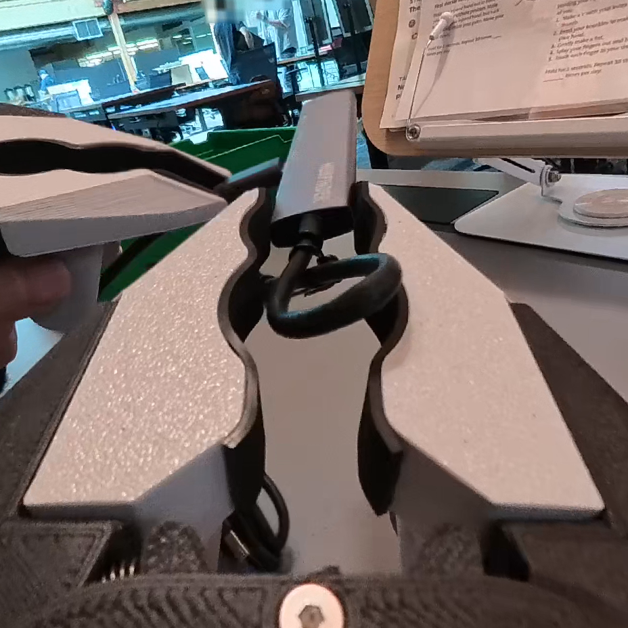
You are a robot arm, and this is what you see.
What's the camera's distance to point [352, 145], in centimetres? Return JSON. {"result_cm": 15.5}
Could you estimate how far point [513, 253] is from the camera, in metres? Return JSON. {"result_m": 0.419}
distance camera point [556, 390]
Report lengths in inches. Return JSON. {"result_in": 3.1}
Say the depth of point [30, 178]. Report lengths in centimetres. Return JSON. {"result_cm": 15.5}
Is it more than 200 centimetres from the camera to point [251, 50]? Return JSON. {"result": true}
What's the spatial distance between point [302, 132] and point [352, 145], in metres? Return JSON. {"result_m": 0.021}
